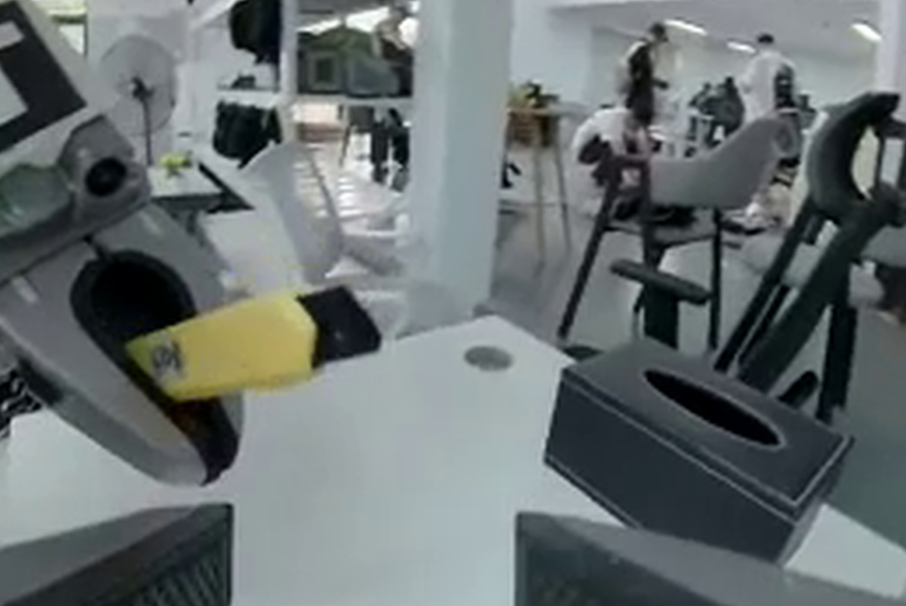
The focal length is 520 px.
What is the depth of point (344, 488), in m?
0.400
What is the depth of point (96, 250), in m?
0.191
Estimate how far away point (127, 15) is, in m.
5.136
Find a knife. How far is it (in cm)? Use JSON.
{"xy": [243, 341], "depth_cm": 15.0}
